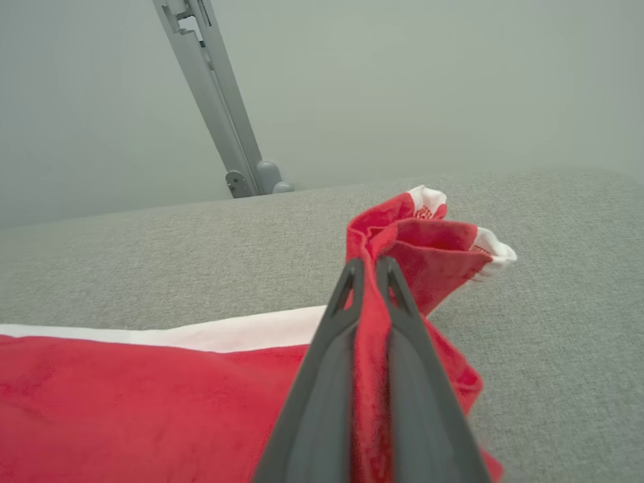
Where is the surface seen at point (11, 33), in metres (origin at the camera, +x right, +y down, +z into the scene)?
(-0.453, -0.303, 0.502)

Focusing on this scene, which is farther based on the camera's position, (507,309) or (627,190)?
(627,190)

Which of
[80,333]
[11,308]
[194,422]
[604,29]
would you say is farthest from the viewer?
[604,29]

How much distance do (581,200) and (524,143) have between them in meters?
0.387

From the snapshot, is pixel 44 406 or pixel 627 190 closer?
pixel 44 406

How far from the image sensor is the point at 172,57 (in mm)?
517

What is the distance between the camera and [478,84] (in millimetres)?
523

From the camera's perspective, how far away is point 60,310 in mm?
261

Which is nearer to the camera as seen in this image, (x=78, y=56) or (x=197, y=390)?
(x=197, y=390)

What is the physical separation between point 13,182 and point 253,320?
73.7 centimetres

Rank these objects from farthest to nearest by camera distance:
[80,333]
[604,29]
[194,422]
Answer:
[604,29], [80,333], [194,422]

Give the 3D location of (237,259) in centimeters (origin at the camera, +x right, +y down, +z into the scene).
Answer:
(-6.6, 1.4, 27.3)

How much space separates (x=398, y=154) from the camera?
621 millimetres

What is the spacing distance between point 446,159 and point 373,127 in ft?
0.521

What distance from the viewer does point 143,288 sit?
263 mm

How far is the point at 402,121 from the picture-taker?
1.893ft

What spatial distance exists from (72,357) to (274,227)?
0.166m

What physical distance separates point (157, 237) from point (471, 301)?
0.894 feet

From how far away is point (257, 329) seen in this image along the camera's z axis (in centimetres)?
21.1

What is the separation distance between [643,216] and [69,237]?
1.715 feet

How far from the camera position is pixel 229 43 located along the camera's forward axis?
1.678 ft

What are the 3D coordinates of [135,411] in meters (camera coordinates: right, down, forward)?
(-0.080, 0.074, 0.151)

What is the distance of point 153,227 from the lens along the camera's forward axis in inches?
13.08
